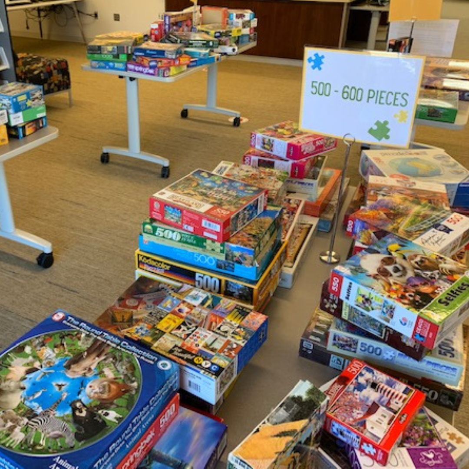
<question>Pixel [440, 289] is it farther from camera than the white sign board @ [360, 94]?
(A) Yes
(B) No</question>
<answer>B</answer>
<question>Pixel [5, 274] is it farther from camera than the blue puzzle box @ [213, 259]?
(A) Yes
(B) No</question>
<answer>A</answer>
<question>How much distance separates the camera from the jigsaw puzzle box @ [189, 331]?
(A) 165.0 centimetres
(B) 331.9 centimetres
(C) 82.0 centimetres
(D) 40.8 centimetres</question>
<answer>A</answer>
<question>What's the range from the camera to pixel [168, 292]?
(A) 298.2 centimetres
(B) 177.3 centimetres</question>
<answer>B</answer>
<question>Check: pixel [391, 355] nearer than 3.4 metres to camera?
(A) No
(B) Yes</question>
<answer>B</answer>
